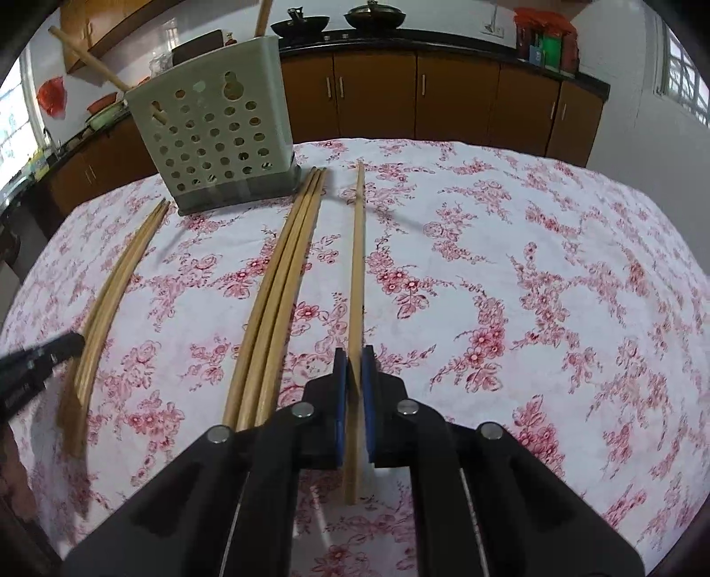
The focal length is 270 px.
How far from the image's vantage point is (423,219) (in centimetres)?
19.6

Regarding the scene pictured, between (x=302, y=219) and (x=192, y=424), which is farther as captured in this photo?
(x=302, y=219)

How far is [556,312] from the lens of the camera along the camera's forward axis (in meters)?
0.14

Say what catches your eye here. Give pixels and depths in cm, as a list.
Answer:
- holder (213,147): 18.0 cm
- floral bench (533,289): 14.9 cm

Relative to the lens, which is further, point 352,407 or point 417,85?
point 417,85

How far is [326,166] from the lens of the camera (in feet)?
0.84

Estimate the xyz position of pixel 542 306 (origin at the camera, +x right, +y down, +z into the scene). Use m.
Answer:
(0.118, 0.010, 0.140)

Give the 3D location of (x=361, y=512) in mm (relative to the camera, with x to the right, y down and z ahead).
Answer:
(4, 92, 84)

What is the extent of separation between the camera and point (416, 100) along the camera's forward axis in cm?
103.1

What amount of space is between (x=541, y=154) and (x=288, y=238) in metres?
1.64

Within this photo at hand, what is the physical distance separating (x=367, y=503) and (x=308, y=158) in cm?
30.3

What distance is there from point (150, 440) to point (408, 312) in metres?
0.16

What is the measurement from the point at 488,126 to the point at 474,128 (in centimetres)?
8.0

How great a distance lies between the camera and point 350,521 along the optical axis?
0.08 m

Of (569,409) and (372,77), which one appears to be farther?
(372,77)

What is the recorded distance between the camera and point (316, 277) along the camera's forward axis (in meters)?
0.17

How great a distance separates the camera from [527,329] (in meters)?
0.13

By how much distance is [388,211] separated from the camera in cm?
20.4
